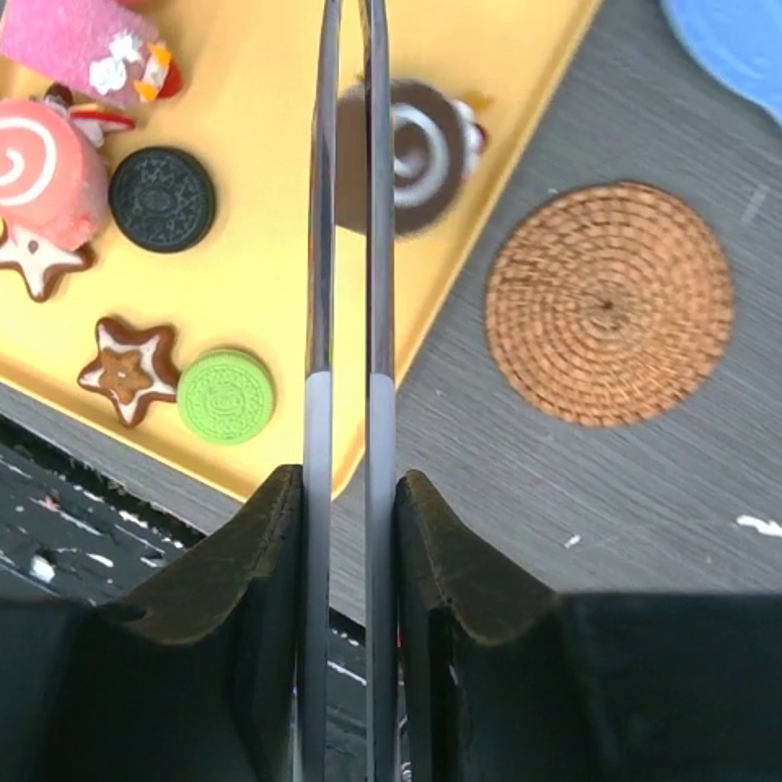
(1) Is the green disc cookie at (224, 383) too broad to fit between fingers with a 3 in opening? Return a boolean.
Solution: false
(2) what's the camera-frame offset from the brown iced star cookie at (132, 373) to the green disc cookie at (224, 383) (left/right, up/down, forward/back)?
Solution: 1.6 in to the right, 0.2 in down, 0.1 in forward
